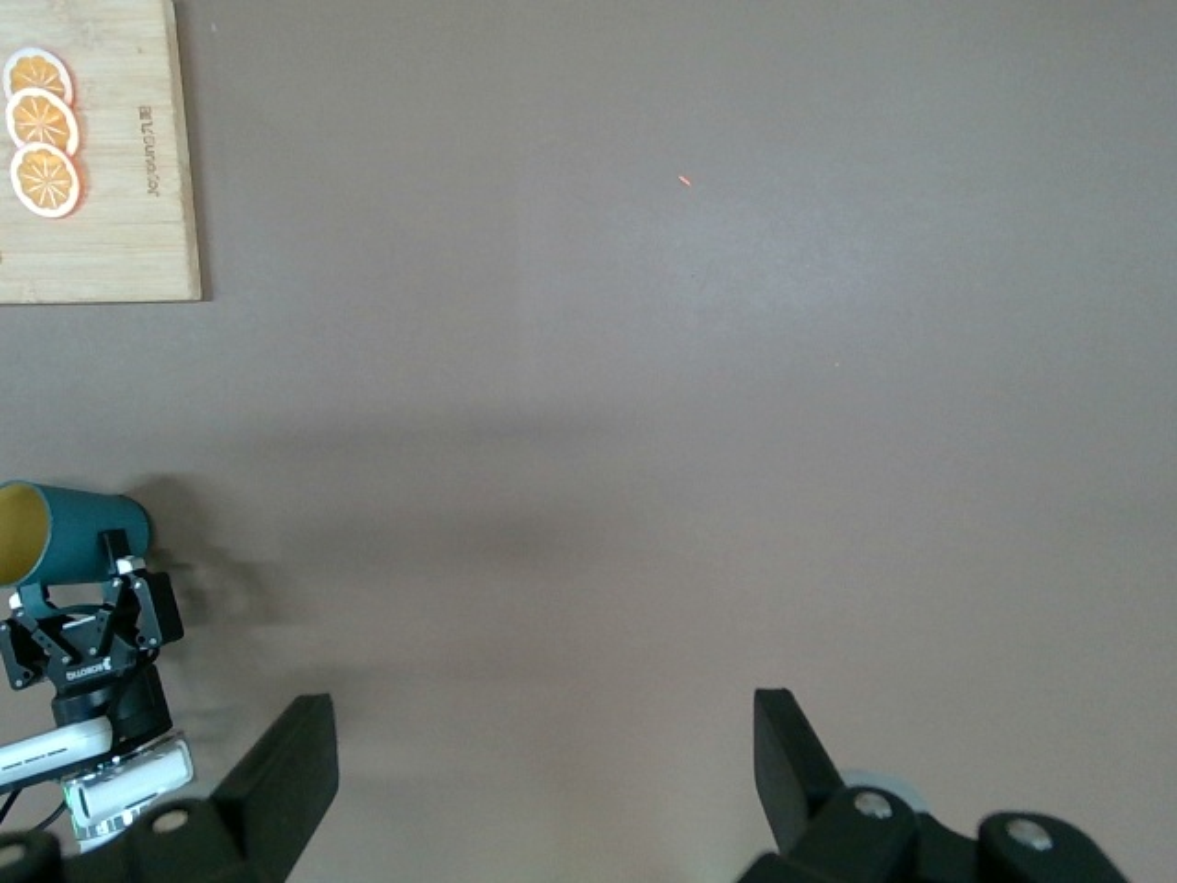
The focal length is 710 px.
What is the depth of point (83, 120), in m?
0.572
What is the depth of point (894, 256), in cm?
57.5
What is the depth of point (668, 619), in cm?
63.5
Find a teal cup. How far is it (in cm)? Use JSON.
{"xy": [50, 525], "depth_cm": 52.8}
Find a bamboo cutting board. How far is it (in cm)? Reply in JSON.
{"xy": [124, 247], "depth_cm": 59.0}
